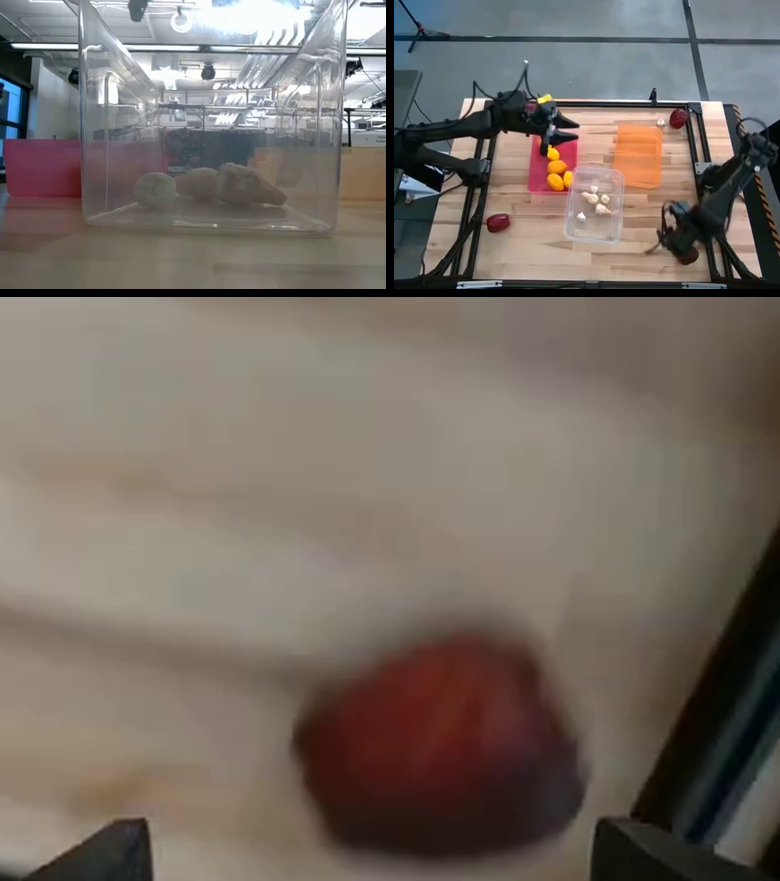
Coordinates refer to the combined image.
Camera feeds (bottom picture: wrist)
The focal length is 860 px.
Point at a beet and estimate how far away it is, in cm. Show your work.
Pixel: (438, 742)
Opposite edges: (318, 806), (558, 710)
Apparent size = sqrt((558 - 318)^2 + (806 - 710)^2) = 258 px
Real size: about 7.2 cm
Distance from the camera = focal length * real size / apparent size = 860 * 7.2 / 258 = 24.0 cm
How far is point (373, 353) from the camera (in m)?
0.21
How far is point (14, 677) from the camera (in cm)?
25.2
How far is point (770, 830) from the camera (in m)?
0.29
